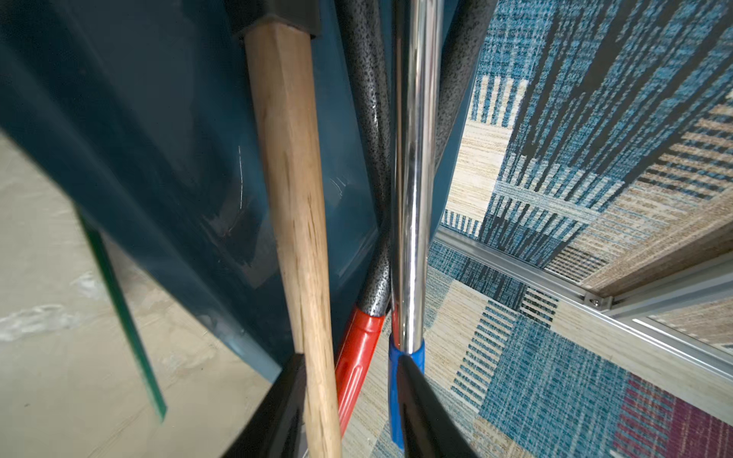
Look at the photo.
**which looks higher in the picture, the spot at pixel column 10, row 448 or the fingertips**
In the picture, the fingertips appear higher than the spot at pixel column 10, row 448.

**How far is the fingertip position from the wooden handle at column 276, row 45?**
The gap is 11.2 cm.

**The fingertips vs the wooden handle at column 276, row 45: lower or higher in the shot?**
In the shot, the fingertips appear lower than the wooden handle at column 276, row 45.

